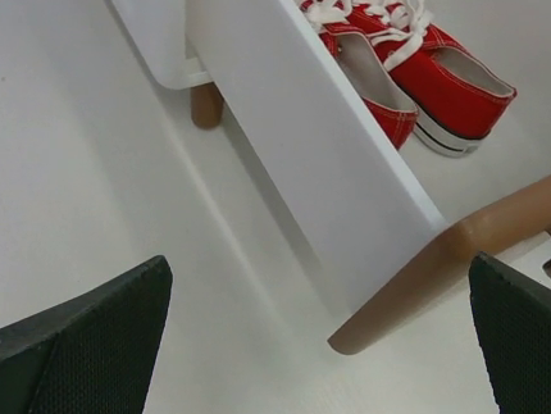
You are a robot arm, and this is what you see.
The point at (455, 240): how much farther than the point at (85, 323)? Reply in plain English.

The extra depth of the point at (455, 240) over the point at (85, 323) is 9.1 cm.

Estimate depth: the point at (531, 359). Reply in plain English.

In this image, the depth of the point at (531, 359) is roughly 10.0 cm.

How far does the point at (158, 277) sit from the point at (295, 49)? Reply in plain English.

Between the point at (295, 49) and the point at (158, 277), the distance is 16.0 cm.

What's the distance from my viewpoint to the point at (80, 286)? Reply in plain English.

The point at (80, 286) appears at a camera distance of 41.8 cm.

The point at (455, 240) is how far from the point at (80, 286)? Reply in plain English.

Measured point to point, the point at (80, 286) and the point at (455, 240) are 32.4 cm apart.

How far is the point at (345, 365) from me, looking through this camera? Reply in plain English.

The estimated depth of the point at (345, 365) from the camera is 42.2 cm.

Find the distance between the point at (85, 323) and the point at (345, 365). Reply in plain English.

The straight-line distance between the point at (85, 323) and the point at (345, 365) is 35.4 cm.

